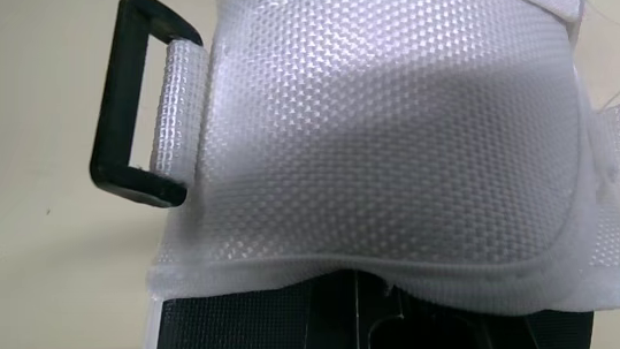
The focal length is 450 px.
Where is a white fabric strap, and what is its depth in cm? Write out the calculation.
Pixel: (186, 65)
Endpoints: (171, 177), (190, 42)
Size in the image = √((190 - 171)² + (177 - 42)²) = 136 px
Real size ≈ 2.2 cm
Distance = focal length · real size / size in the image = 450 · 2.2 / 136 = 7.3 cm
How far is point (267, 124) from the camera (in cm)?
6.7
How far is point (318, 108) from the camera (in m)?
0.065
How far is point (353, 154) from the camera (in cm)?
6.4
